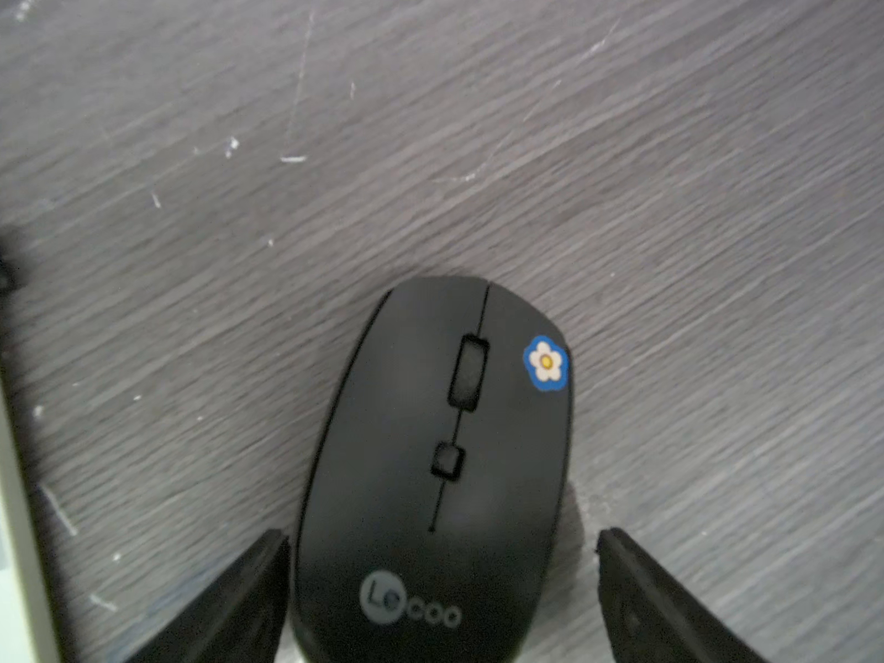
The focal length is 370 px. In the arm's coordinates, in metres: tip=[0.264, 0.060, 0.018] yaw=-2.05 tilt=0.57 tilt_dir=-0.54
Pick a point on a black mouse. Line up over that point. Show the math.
Black mouse: pixel (433, 459)
Spot straight below the gripper: (453, 546)
Gap right in the picture ~ -0.006 m
Gap up in the picture ~ 0.024 m
Picture right, in the arm's axes = (cos(yaw), sin(yaw)) = (cos(-2.05), sin(-2.05)) = (-0.461, -0.887)
Picture up, in the arm's axes = (-sin(yaw), cos(yaw)) = (0.887, -0.461)
Move = gap right * picture right + gap up * picture up = -0.006 * (-0.461, -0.887) + 0.024 * (0.887, -0.461) = (0.024, -0.006) m
New position = tip + move = (0.264, 0.060) + (0.024, -0.006) = (0.288, 0.054) m
Distance to move = sqrt(0.024**2 + (-0.006)**2) = 0.025 m
Already lined up (within 0.02 m)? 0.025 >= 0.02, so no
